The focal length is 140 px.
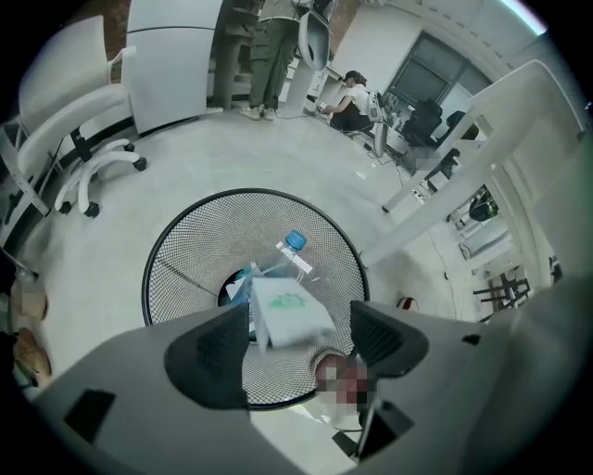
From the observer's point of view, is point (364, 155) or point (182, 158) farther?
point (364, 155)

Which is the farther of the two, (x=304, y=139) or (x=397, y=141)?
(x=397, y=141)

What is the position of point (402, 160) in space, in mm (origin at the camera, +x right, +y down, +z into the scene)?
(1910, -1380, 2088)

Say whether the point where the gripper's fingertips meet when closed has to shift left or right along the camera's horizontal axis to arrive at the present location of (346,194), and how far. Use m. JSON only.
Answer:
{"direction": "right", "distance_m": 0.253}

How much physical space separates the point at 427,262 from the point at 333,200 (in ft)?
2.38

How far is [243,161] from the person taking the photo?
609 millimetres

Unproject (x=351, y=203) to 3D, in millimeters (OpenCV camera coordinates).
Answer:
(274, -167, 706)

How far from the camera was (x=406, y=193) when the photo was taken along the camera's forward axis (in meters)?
0.66

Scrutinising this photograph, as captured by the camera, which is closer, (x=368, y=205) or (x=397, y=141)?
(x=368, y=205)

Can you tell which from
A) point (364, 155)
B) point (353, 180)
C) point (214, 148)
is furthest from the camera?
point (364, 155)

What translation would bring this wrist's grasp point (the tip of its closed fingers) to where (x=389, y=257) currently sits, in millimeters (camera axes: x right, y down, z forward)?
(411, 50, 477)

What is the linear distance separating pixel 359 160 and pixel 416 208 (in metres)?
0.69

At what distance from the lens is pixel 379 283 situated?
1.626 feet

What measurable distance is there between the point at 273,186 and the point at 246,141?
42.4 cm

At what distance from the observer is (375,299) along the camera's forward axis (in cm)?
45.5

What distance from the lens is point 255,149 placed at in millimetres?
693

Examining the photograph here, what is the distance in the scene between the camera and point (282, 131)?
3.128ft

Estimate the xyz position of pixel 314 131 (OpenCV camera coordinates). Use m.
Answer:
(0.148, -1.020, 1.194)

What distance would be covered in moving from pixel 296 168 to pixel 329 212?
0.32 metres

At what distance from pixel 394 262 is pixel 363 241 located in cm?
19.0

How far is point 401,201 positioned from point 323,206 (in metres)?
0.83

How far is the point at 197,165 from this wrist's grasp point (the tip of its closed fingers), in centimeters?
71.2

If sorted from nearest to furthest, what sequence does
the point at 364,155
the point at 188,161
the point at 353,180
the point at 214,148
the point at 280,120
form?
the point at 188,161
the point at 214,148
the point at 353,180
the point at 280,120
the point at 364,155

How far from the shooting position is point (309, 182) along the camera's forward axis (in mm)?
678

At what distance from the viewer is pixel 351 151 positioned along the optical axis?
1202 millimetres

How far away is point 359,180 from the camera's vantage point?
896mm

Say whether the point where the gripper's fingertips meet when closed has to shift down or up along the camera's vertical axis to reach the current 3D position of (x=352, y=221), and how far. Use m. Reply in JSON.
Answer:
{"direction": "up", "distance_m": 0.119}
